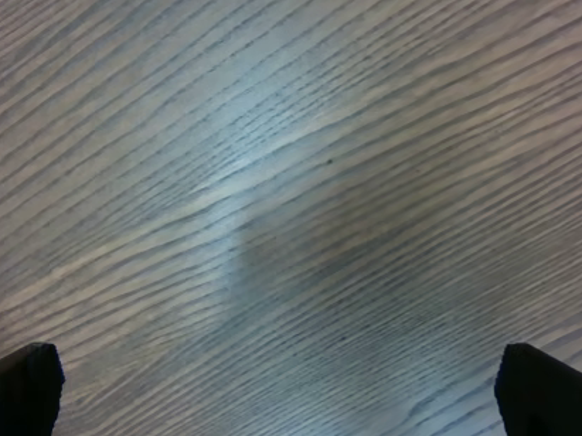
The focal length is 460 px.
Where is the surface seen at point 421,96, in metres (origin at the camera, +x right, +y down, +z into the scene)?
(0.069, -0.064, 0.245)

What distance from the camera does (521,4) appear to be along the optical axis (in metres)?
0.238

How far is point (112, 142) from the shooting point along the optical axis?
0.252 meters

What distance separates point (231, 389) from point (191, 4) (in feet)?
0.708

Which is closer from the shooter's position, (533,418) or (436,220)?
(533,418)

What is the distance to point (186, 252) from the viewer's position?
257 millimetres

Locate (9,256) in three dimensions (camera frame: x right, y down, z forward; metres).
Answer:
(-0.164, 0.023, 0.261)

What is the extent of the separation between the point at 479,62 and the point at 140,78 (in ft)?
0.597

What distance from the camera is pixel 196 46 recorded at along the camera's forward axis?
0.245 meters

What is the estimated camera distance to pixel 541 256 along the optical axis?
0.827ft

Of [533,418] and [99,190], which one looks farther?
[99,190]

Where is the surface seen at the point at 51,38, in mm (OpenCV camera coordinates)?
(-134, -100, 247)

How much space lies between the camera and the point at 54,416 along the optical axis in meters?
0.095

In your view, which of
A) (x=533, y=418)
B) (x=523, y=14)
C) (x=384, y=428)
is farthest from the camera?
(x=384, y=428)

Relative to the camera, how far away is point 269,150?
0.819 feet

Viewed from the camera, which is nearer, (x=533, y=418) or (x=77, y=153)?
(x=533, y=418)

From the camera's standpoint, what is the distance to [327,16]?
0.792 feet

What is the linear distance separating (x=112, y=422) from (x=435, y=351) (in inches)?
7.51

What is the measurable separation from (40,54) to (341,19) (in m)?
0.168

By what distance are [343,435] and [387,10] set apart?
23.5 centimetres

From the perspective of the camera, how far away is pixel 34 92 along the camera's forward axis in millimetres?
250

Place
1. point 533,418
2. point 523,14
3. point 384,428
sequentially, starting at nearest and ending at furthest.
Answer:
point 533,418
point 523,14
point 384,428

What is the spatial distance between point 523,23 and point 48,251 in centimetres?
28.8
